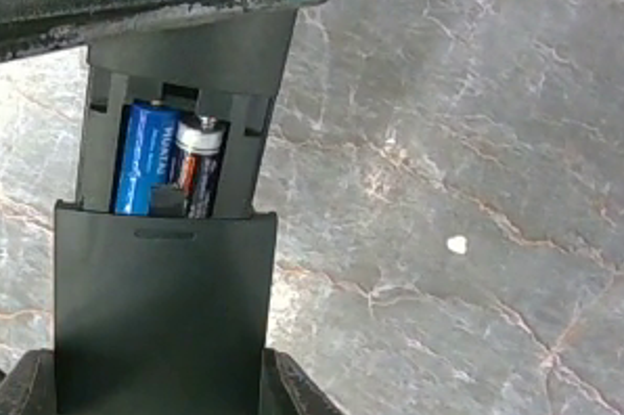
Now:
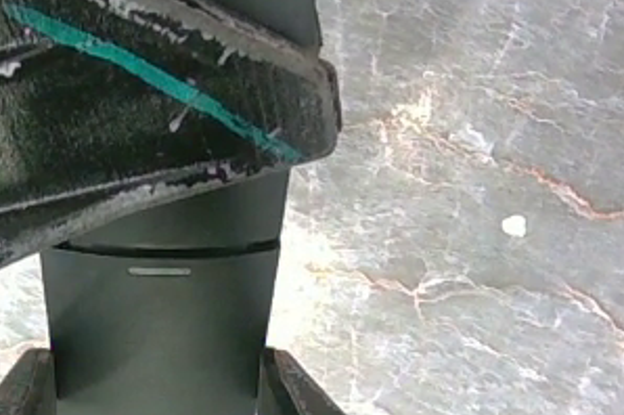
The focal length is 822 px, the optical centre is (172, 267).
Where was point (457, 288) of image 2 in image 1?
[405, 294]
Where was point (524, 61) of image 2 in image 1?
[475, 106]
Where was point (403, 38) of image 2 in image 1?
[377, 77]
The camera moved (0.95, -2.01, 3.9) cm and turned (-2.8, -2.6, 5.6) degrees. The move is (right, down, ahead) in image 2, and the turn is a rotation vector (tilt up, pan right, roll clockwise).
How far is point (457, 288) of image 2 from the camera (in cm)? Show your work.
Match in image 1: (405, 294)
Lens distortion: small
With the camera's turn undone = (405, 294) rotated by (2.8, 2.6, -5.6) degrees = (445, 229)
Disparity in y = 229 - 288 = -59 px
Pixels from centre = 229 - 267 = -38 px
Depth = (focal length * move down - pixels from centre * move ahead) / disparity = (822 * (-2.01) - (-38) * 3.9) / (-59) = (-1652.22 - (-148.2)) / (-59) = -1504.02 / (-59) = 25.5 cm
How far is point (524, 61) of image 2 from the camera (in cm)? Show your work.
Match in image 1: (475, 106)
Lens distortion: small
With the camera's turn undone = (475, 106) rotated by (2.8, 2.6, -5.6) degrees = (502, 29)
Disparity in y = 29 - 61 = -32 px
Pixels from centre = 29 - 267 = -238 px
Depth = (focal length * move down - pixels from centre * move ahead) / disparity = (822 * (-2.01) - (-238) * 3.9) / (-32) = (-1652.22 - (-928.2)) / (-32) = -724.02 / (-32) = 22.6 cm
